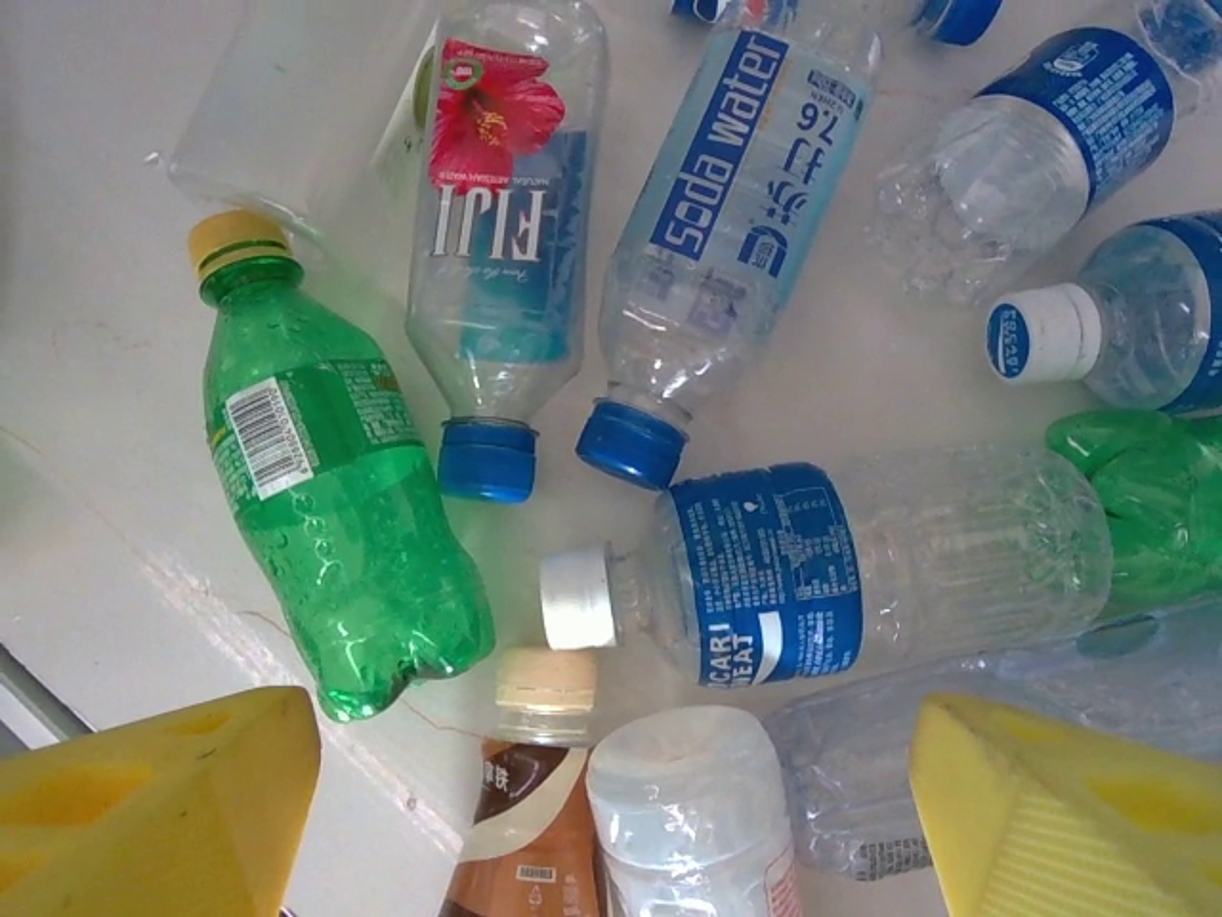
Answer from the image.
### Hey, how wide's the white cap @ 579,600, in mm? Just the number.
19

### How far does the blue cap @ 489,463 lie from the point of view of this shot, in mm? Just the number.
228

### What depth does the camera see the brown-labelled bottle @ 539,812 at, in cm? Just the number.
21.6

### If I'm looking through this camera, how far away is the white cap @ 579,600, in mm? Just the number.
216

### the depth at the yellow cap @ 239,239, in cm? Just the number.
23.2

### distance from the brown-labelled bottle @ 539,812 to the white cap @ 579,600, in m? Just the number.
0.063

